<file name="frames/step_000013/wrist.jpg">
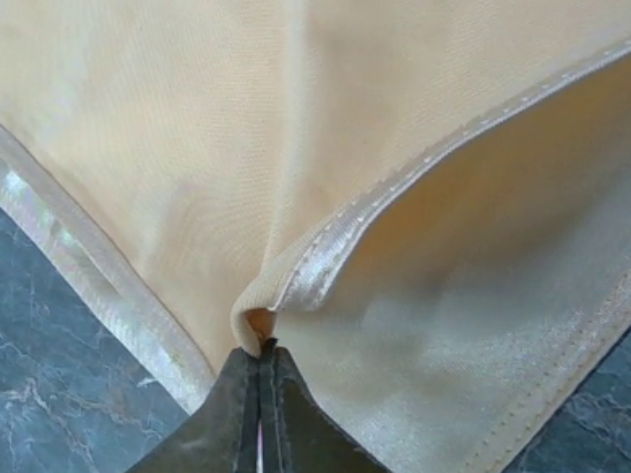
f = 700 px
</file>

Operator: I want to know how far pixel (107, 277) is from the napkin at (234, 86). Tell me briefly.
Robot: About 0.076 m.
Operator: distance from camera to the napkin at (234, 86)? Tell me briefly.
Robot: About 0.205 m.
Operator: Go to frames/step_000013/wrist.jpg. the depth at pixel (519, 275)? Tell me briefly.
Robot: It's about 0.156 m away.
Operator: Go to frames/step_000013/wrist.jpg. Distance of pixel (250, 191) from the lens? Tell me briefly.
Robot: Around 0.199 m.
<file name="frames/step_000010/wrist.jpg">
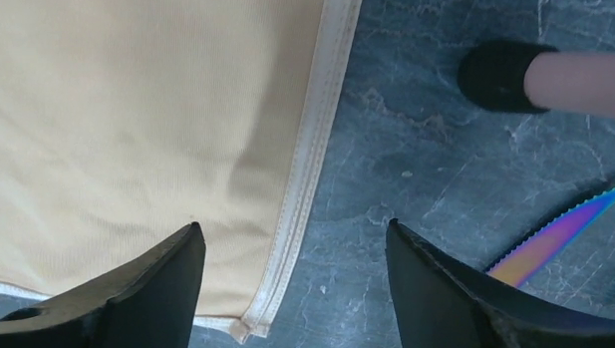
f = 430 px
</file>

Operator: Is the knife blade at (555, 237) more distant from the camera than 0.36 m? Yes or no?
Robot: No
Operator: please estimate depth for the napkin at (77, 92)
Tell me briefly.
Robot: Approximately 0.148 m.
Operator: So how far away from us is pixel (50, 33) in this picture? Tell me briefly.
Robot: 0.136 m.
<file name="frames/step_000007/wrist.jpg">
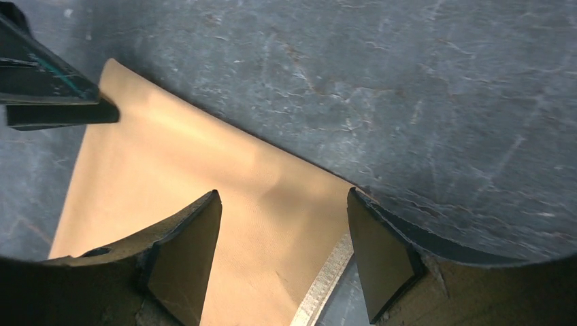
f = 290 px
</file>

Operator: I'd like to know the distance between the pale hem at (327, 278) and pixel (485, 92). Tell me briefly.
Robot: That's roughly 0.120 m.
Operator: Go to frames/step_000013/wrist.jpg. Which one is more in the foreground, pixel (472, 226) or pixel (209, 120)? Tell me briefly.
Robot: That would be pixel (472, 226).
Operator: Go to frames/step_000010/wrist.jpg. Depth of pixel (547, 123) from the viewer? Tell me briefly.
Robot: About 0.144 m from the camera.
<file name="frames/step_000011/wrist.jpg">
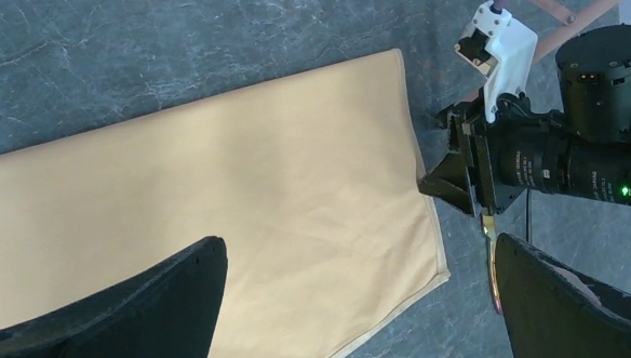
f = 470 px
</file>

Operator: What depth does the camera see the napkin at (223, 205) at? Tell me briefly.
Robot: Depth: 0.354 m.
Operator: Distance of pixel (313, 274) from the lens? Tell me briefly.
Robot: Close to 0.396 m.
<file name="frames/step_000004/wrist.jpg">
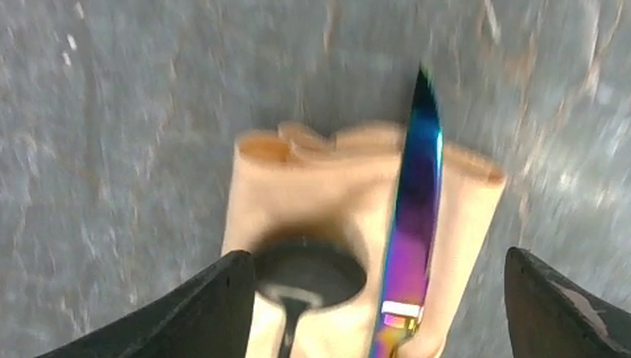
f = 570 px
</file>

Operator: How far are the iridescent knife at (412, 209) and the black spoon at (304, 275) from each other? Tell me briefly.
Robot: roughly 0.051 m
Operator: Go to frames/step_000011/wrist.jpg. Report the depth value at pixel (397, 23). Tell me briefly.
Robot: The depth is 0.454 m.
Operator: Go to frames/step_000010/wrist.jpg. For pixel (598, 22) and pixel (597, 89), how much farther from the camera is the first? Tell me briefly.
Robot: Estimated 0.032 m.
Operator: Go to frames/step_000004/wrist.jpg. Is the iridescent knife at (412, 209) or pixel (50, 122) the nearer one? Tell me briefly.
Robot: The iridescent knife at (412, 209) is closer to the camera.
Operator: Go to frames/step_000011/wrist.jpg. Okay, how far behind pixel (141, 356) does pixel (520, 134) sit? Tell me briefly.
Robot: 0.238 m.
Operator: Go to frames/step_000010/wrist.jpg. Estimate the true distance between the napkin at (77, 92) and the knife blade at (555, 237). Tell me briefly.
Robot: Estimated: 0.185 m.
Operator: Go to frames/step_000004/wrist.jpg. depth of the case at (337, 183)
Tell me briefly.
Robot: Somewhere near 0.215 m.
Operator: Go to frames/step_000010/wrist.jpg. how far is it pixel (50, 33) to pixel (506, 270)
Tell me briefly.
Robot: It comes to 0.193 m.
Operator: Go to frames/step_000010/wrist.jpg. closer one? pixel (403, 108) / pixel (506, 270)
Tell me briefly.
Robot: Pixel (403, 108).
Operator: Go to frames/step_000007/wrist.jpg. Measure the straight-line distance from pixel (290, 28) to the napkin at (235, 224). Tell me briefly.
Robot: About 0.126 m apart.
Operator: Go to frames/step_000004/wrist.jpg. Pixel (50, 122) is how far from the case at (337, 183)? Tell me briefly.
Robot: ~0.129 m
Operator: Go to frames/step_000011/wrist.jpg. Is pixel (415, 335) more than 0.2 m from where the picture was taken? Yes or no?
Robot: Yes
